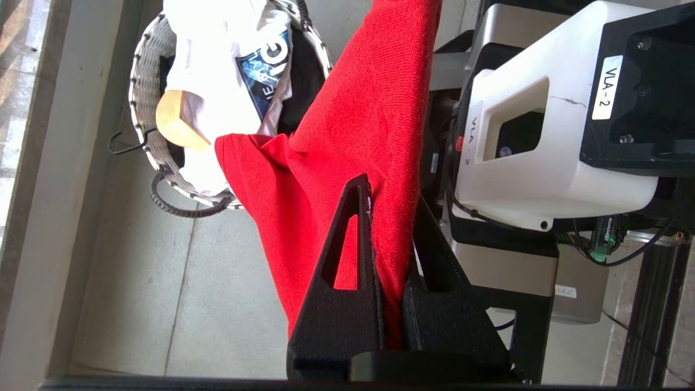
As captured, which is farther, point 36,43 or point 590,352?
point 590,352

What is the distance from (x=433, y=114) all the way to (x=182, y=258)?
751mm

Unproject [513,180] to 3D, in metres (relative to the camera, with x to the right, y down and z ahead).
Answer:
(0.151, -0.019, 0.319)

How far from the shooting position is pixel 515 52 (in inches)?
17.78

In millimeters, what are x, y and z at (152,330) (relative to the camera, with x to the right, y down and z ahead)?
(-536, 357, 964)

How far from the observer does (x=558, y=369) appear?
986 mm

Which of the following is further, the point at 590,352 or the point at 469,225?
the point at 590,352

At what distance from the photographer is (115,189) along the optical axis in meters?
0.949

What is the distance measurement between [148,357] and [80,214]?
16.85 inches

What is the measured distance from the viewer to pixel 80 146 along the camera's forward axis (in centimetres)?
79.6

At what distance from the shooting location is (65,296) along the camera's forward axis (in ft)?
2.825

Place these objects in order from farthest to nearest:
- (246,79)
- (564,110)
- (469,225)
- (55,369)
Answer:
1. (55,369)
2. (246,79)
3. (469,225)
4. (564,110)

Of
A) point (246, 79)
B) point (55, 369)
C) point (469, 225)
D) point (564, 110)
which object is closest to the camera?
point (564, 110)

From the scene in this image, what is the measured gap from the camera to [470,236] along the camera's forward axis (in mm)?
471

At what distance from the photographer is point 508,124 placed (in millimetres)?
452

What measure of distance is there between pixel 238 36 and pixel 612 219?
2.097ft

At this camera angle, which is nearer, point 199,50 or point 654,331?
point 199,50

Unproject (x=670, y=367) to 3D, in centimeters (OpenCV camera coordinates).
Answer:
(79.9, 41.2, 86.5)

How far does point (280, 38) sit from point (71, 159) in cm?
56.1

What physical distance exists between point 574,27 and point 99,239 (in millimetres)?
1100

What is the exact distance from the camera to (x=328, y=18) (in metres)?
0.975

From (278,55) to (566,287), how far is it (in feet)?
2.447

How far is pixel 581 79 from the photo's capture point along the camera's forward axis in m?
0.241
